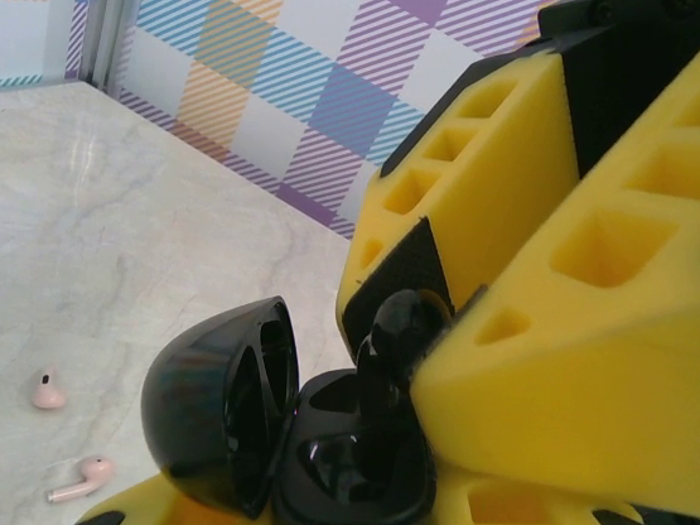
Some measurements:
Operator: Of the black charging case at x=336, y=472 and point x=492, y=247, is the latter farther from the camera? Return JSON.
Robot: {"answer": true}
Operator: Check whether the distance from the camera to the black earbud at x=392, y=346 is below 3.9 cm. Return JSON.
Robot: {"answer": false}
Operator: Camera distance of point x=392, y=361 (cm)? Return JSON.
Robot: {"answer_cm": 6.9}
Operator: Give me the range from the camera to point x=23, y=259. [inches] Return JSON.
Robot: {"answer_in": 14.5}
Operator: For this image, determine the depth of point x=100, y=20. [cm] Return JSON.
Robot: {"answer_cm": 63.8}
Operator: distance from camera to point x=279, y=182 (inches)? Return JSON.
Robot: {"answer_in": 27.5}
